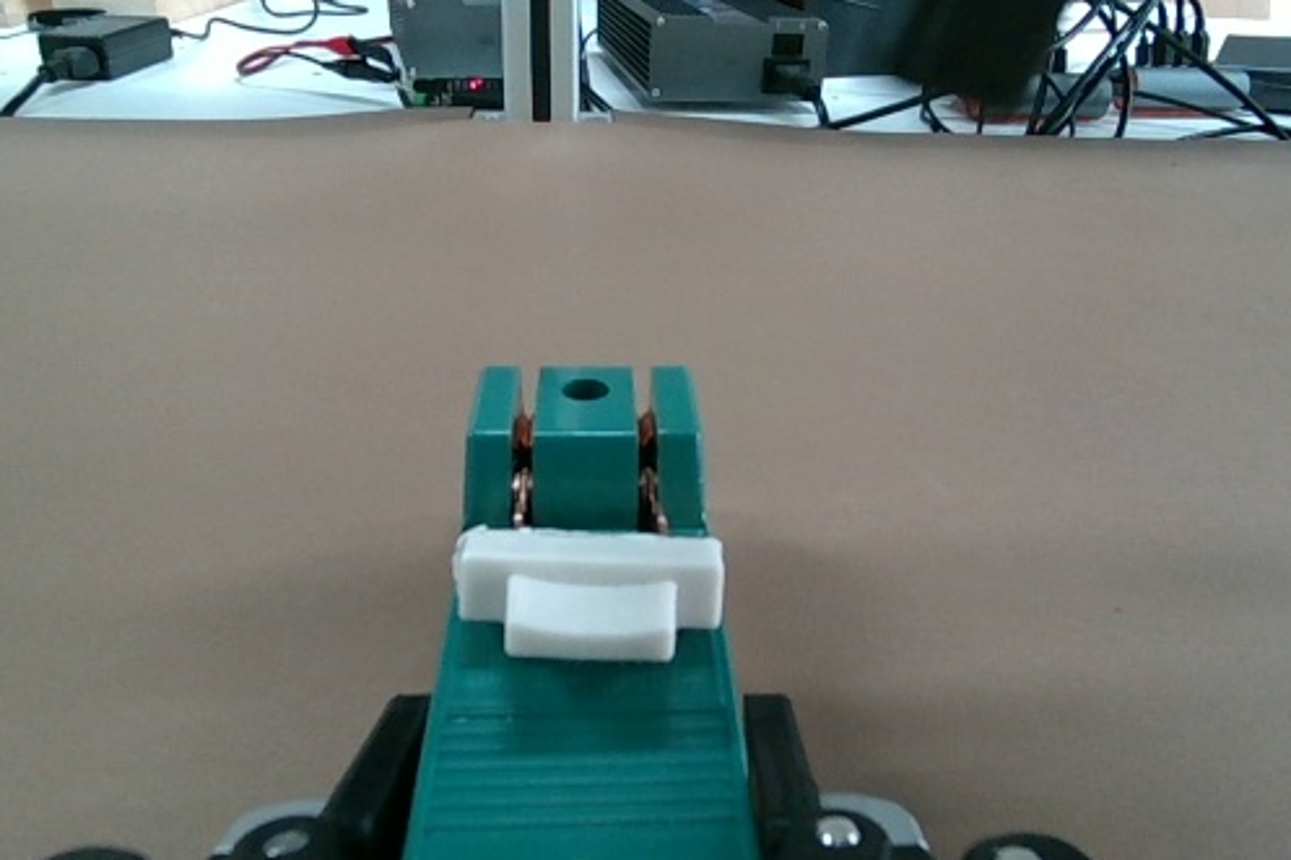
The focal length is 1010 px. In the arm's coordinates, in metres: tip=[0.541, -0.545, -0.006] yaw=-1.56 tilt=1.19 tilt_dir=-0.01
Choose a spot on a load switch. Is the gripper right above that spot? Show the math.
Load switch: pixel (580, 746)
Where the gripper would land: (594, 747)
Error right in the picture ~ -0.001 m
Error up in the picture ~ -0.024 m
Picture right, in the arm's axes = (cos(yaw), sin(yaw)) = (cos(-1.56), sin(-1.56)) = (0.011, -1.000)
Picture up, in the arm's axes = (-sin(yaw), cos(yaw)) = (1.000, 0.011)
Move = error right * picture right + error up * picture up = -0.001 * (0.011, -1.000) + (-0.024) * (1.000, 0.011) = (-0.024, 0.001) m
Target = tip + move = (0.541, -0.545) + (-0.024, 0.001) = (0.517, -0.544) m
Distance to move = sqrt((-0.024)**2 + 0.001**2) = 0.024 m
Lined up (within 0.02 m)? 0.024 >= 0.02, so no
